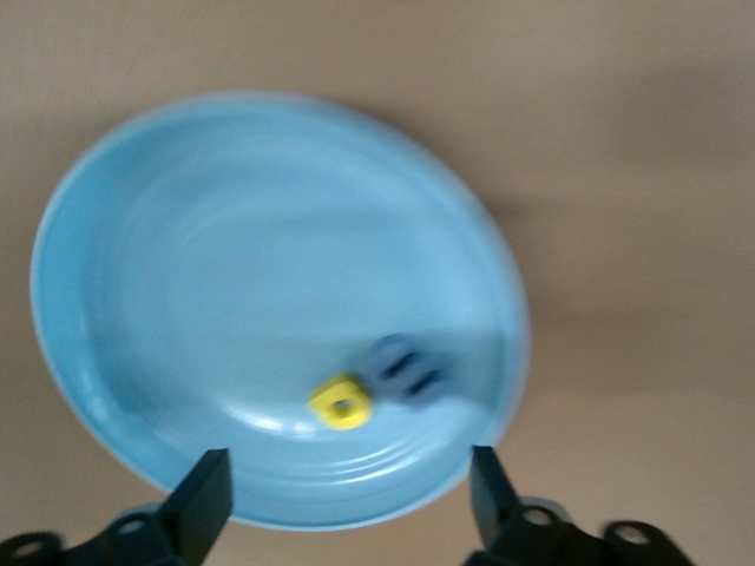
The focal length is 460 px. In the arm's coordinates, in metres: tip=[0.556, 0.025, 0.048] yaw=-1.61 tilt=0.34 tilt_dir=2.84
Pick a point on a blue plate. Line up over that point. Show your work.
Blue plate: pixel (231, 248)
Spot straight below the gripper: (367, 382)
Offset right in the picture ≈ -0.055 m
Offset up in the picture ≈ 0.063 m
Picture right, in the arm's axes = (cos(yaw), sin(yaw)) = (cos(-1.61), sin(-1.61)) = (-0.039, -0.999)
Picture up, in the arm's axes = (-sin(yaw), cos(yaw)) = (0.999, -0.039)
Move = offset right × picture right + offset up × picture up = -0.055 × (-0.039, -0.999) + 0.063 × (0.999, -0.039) = (0.065, 0.052) m
New position = tip + move = (0.556, 0.025) + (0.065, 0.052) = (0.621, 0.077) m
Distance to move = √(0.065² + 0.052²) = 0.083 m
Lined up already (within 0.02 m)? 0.083 ≥ 0.02, so no
